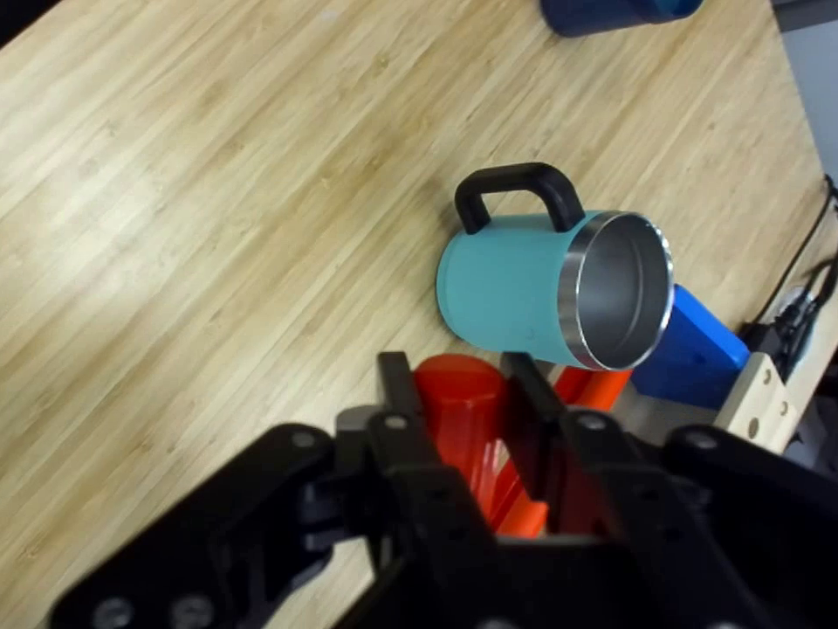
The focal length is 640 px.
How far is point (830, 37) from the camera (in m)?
0.975
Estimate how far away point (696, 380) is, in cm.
49.2
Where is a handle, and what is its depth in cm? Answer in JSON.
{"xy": [536, 177], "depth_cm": 35.7}
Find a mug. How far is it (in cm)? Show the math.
Position in the image: (555, 280)
Opposite edges: (448, 243), (672, 287)
Size in the image = sqrt((672 - 448)^2 + (287 - 243)^2) = 228 px
Physical size: about 13.9 cm
Depth = focal length * physical size / size in the image = 640 * 13.9 / 228 = 39.0 cm
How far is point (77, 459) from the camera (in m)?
0.326
